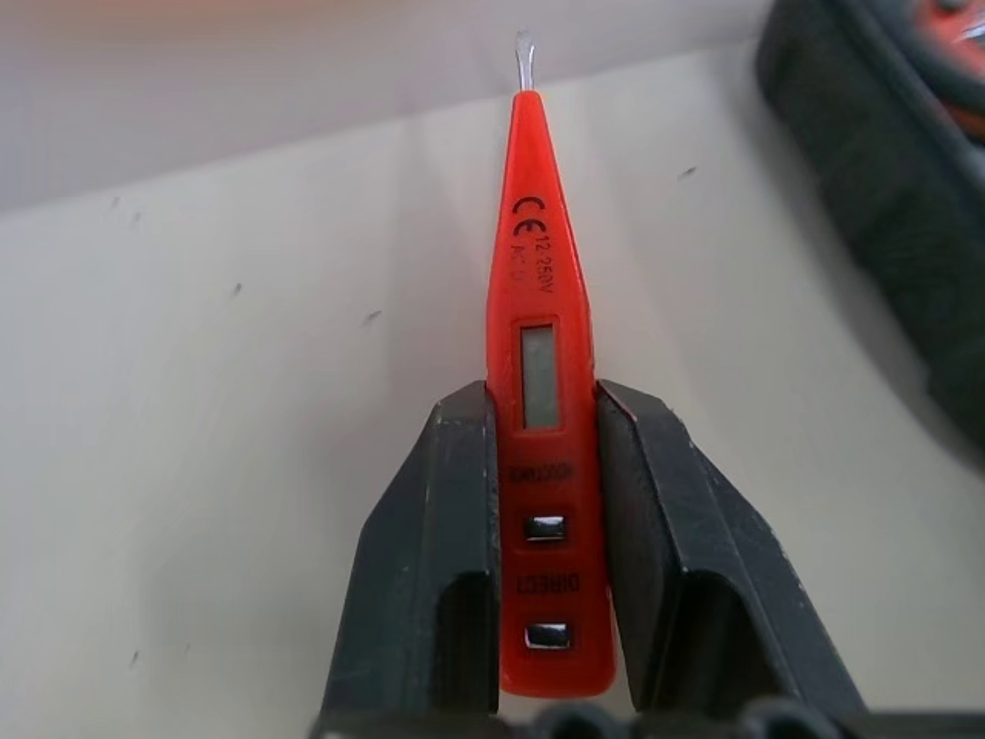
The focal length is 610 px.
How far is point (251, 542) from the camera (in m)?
0.097
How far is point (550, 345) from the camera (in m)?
0.093
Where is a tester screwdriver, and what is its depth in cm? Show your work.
Pixel: (544, 385)
Edges: (489, 367), (593, 362)
Size in the image = sqrt((593 - 489)**2 + (367 - 362)**2) = 104 px
True size ~ 1.6 cm
Depth = focal length * true size / size in the image = 610 * 1.6 / 104 = 9.4 cm
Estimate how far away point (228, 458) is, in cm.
10.3
